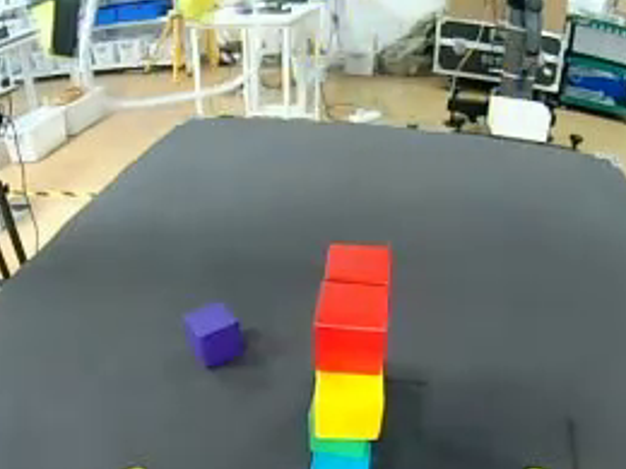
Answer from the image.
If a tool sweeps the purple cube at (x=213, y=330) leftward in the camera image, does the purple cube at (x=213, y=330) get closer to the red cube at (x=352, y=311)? no
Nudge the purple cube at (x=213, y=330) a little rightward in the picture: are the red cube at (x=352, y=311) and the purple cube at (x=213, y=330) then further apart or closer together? closer together
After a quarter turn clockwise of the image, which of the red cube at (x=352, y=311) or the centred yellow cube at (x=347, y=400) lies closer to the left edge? the centred yellow cube
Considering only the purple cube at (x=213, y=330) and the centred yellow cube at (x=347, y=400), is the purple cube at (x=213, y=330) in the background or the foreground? the background
